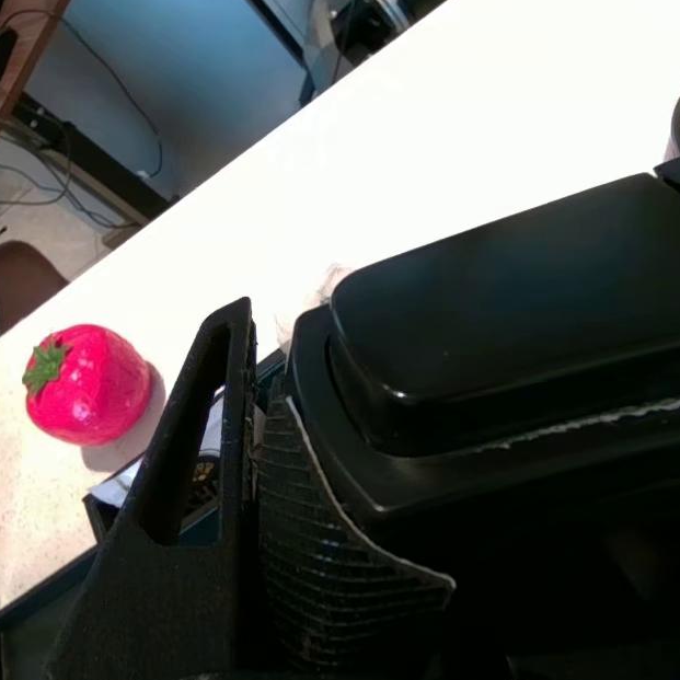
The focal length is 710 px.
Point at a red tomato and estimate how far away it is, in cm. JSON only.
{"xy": [89, 372], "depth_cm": 42.7}
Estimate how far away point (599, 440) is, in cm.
6.4
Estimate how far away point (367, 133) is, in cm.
43.4
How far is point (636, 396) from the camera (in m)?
0.065
